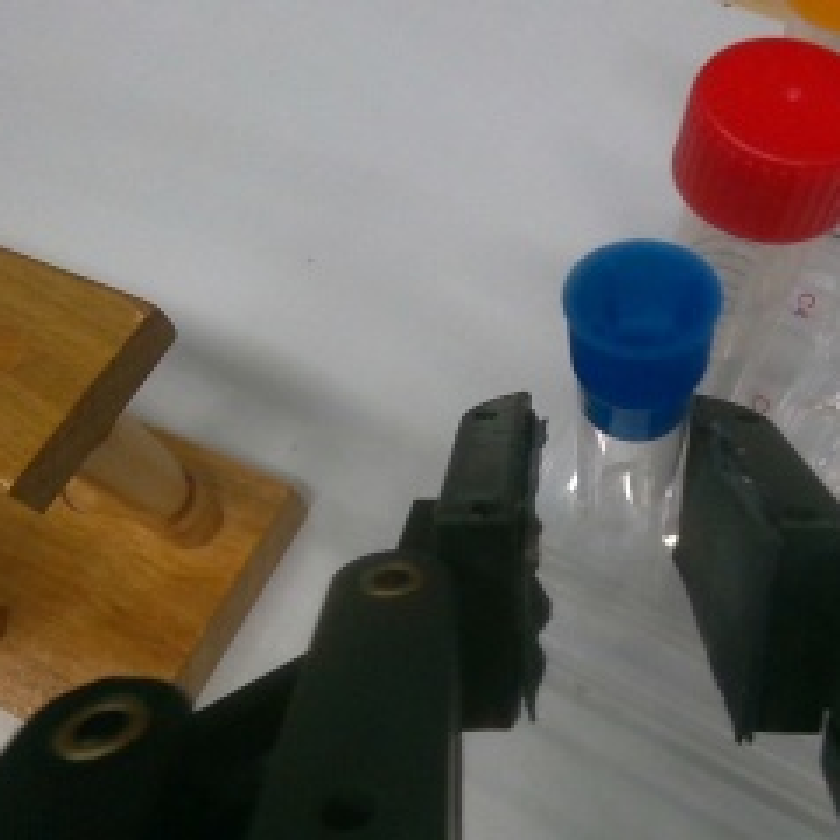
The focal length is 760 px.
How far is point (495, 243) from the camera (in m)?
0.23
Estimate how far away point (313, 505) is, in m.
0.19
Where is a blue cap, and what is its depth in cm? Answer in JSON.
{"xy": [642, 299], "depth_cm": 6.9}
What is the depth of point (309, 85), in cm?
27.0
